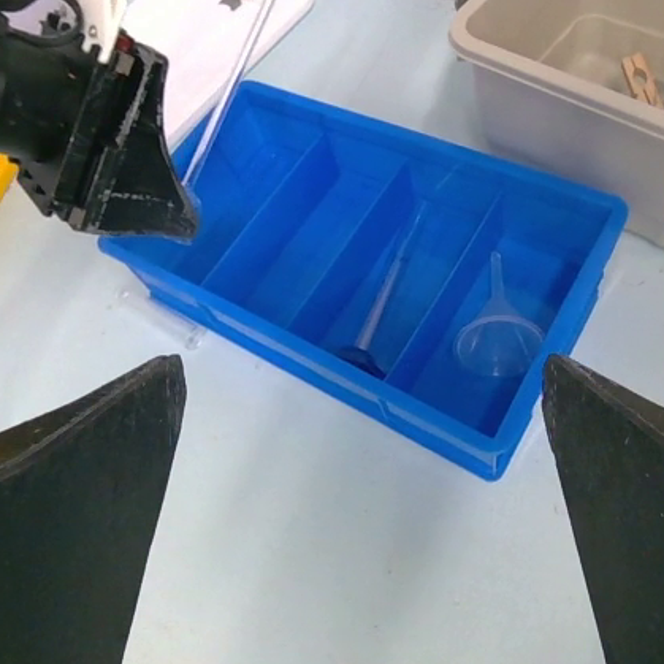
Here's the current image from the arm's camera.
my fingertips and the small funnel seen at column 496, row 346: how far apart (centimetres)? 30.2 centimeters
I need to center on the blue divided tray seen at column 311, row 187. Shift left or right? left
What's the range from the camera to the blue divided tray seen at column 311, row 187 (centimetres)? 54.4 centimeters
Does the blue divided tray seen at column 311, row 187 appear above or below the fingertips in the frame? above
